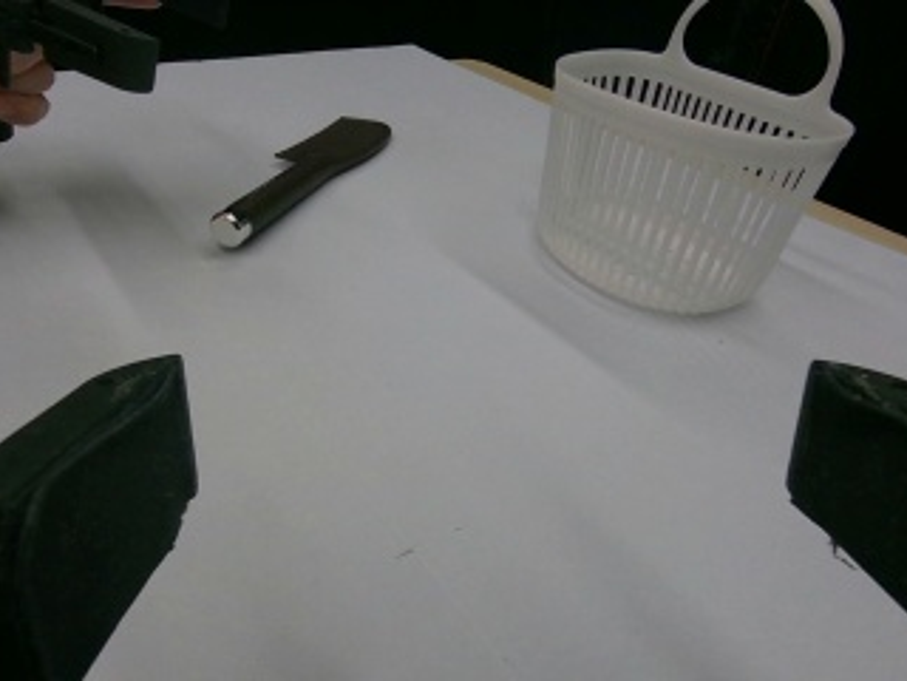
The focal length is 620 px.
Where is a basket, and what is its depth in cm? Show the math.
Location: (687, 163)
Opposite edges: (548, 157), (834, 157)
Size in the image = 834 - 548 = 286 px
Physical size ≈ 12.4 cm
Depth = focal length * physical size / size in the image = 620 * 12.4 / 286 = 26.9 cm
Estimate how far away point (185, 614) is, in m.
0.169
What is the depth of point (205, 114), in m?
0.476
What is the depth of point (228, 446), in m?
0.218
